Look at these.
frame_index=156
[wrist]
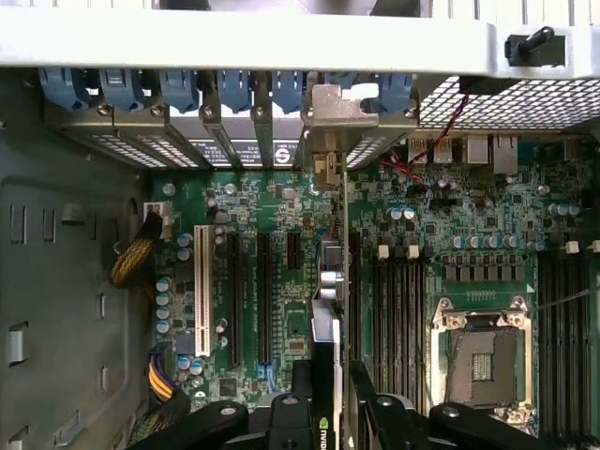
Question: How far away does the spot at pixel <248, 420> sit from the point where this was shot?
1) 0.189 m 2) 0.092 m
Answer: 2

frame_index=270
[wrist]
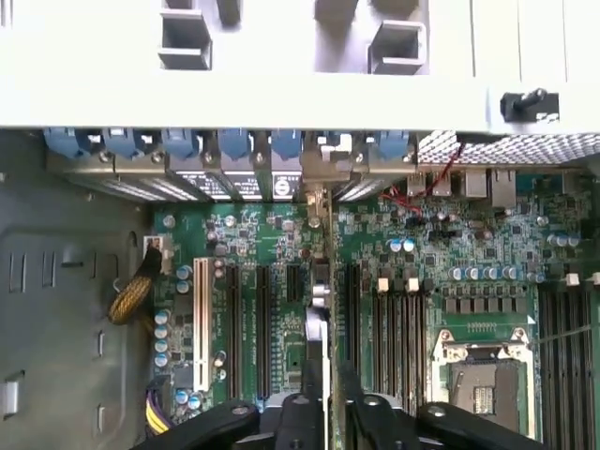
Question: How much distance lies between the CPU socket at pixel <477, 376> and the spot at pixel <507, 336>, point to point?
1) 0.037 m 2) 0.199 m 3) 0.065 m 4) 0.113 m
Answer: 1

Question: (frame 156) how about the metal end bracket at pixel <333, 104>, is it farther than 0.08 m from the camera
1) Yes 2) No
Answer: 1

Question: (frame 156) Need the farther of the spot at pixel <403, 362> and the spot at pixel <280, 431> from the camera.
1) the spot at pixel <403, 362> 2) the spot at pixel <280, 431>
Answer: 1

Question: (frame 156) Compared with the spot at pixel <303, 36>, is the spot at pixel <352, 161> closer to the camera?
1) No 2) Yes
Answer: 1

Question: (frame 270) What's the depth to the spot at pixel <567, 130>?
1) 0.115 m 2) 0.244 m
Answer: 1

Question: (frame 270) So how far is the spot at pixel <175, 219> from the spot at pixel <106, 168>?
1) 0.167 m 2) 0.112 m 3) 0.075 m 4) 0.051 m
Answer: 2

